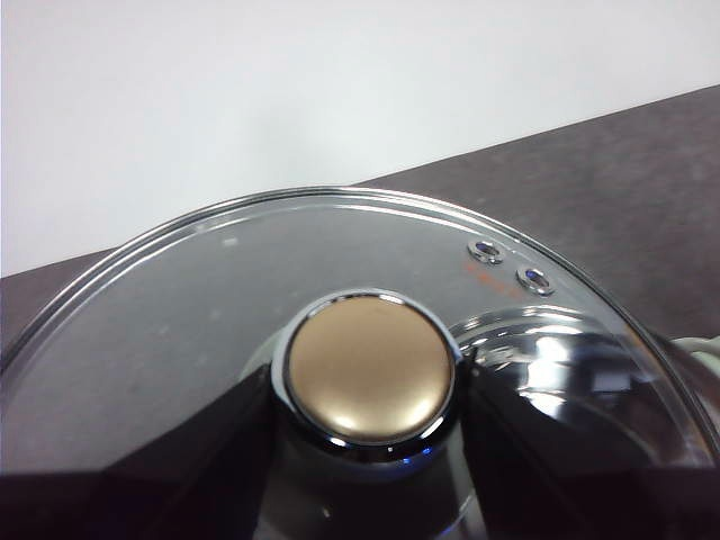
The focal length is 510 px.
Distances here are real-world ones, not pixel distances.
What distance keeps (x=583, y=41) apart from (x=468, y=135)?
0.703 feet

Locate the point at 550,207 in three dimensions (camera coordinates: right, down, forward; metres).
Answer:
(0.261, -0.091, 0.735)

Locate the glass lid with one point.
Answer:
[204, 305]

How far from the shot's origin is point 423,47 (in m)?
0.710

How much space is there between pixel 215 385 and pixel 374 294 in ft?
0.207

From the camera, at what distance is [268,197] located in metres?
0.207

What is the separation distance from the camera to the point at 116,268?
0.180 metres

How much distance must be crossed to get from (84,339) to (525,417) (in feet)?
0.449

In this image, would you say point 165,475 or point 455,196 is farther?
point 455,196

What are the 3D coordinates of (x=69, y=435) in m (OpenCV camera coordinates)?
(-0.083, 0.046, 0.143)

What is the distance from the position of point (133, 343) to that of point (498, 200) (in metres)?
0.669

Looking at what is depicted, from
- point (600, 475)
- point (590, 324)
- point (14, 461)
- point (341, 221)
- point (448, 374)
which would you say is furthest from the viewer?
point (341, 221)

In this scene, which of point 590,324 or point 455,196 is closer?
point 590,324

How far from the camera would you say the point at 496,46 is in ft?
2.433

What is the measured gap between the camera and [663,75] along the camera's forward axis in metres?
0.858

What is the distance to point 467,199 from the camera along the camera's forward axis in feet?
2.543

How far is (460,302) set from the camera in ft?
0.574

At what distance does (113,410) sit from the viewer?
0.148m
